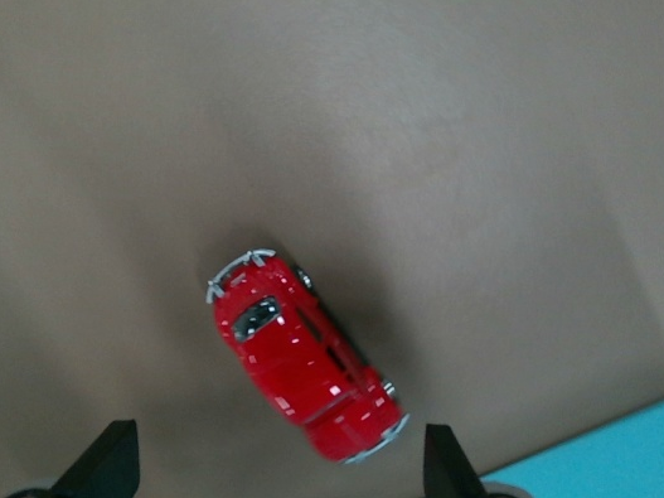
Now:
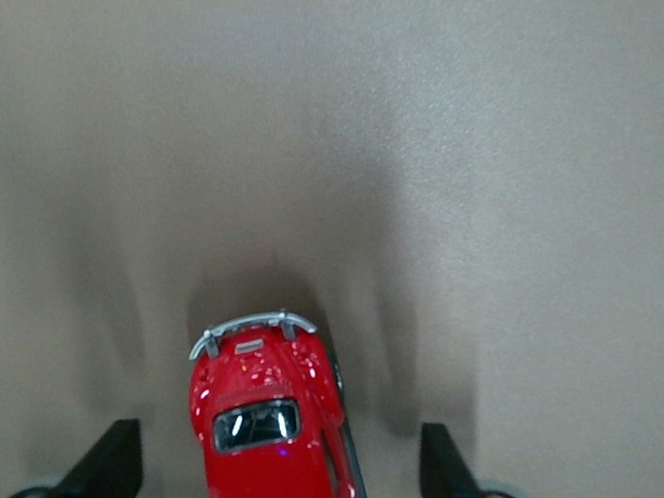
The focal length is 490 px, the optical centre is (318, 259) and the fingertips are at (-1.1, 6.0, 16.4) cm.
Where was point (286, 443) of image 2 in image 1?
[277, 320]
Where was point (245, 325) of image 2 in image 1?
[232, 269]
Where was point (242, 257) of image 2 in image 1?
[214, 229]
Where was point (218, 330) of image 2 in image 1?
[216, 278]
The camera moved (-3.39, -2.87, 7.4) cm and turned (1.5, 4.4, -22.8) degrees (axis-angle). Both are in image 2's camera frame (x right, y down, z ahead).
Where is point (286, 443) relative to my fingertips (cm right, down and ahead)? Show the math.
In image 1: (277, 320)
Lens distortion: small
With the camera's turn undone = (277, 320) rotated by (-1.5, -4.4, 22.8) degrees = (216, 305)
Shift in y = 305 − 443 = -138 px
Pixels from centre = 305 − 259 = 46 px
Depth = (focal length × move down − pixels from centre × move ahead) ÷ shift = (490 × (-2.87) − 46 × 7.4) ÷ (-138) = (-1406.3 − 340.4) ÷ (-138) = -1746.7 ÷ (-138) = 12.7 cm
Right of the camera = (x − centre x) × depth ÷ focal length = (286 − 318) × 12.7 ÷ 490 = -0.8 cm
Down from the camera = (y − centre y) × depth ÷ focal length = (443 − 259) × 12.7 ÷ 490 = 4.8 cm
From the fingertips = (right, down, depth) − fingertips = (-0.8, 4.8, 12.7) − (-1.1, 6.0, 16.4) = (0.3, -1.2, -3.7) cm
Would the fingertips close on that exact spot? maybe
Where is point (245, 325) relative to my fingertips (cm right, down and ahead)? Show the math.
In image 1: (232, 269)
Lens distortion: small
With the camera's turn undone = (232, 269) rotated by (-1.5, -4.4, 22.8) degrees = (194, 240)
Shift in y = 240 − 325 = -85 px
Pixels from centre = 240 − 259 = -19 px
Depth = (focal length × move down − pixels from centre × move ahead) ÷ shift = (490 × (-2.87) − (-19) × 7.4) ÷ (-85) = (-1406.3 − (-140.6)) ÷ (-85) = -1265.7 ÷ (-85) = 14.9 cm
Right of the camera = (x − centre x) × depth ÷ focal length = (245 − 318) × 14.9 ÷ 490 = -2.2 cm
Down from the camera = (y − centre y) × depth ÷ focal length = (325 − 259) × 14.9 ÷ 490 = 2.0 cm
From the fingertips = (right, down, depth) − fingertips = (-2.2, 2.0, 14.9) − (-1.1, 6.0, 16.4) = (-1.1, -4.0, -1.5) cm
Would the fingertips close on that exact spot? no
